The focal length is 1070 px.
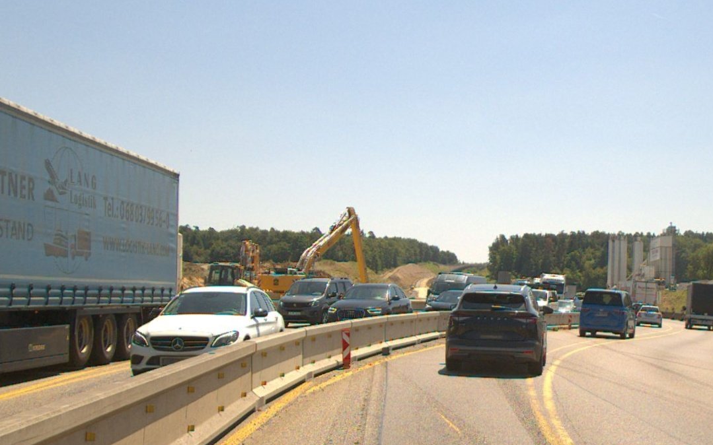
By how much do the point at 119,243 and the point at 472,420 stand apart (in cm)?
1091

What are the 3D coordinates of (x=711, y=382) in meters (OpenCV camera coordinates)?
(6.62, 2.85, 19.35)

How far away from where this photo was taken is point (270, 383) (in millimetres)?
13875

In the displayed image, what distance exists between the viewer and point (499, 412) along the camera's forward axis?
513 inches

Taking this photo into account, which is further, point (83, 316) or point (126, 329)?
point (126, 329)

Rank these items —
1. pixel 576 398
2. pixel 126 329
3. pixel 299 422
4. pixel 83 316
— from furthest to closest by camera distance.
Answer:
pixel 126 329 → pixel 83 316 → pixel 576 398 → pixel 299 422

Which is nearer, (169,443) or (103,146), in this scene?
(169,443)

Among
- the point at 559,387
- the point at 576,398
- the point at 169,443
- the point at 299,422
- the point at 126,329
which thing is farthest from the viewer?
the point at 126,329

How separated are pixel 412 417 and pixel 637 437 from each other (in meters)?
2.65

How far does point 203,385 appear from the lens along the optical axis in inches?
399

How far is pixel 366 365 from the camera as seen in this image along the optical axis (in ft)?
66.5

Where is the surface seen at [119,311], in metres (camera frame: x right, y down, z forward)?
(-4.60, 1.67, 21.30)

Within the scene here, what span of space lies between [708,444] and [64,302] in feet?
37.4

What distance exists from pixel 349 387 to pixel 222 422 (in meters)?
5.36

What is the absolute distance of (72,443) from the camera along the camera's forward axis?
20.4 ft

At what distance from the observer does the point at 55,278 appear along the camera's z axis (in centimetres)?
1804

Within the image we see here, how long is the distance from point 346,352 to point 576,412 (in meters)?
7.31

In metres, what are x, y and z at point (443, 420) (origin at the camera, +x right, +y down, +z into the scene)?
(0.99, 2.17, 12.12)

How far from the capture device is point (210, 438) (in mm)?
9936

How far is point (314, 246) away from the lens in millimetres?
75379

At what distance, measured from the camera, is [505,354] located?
18346mm

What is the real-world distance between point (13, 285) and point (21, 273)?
1.09ft

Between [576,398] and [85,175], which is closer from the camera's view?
[576,398]
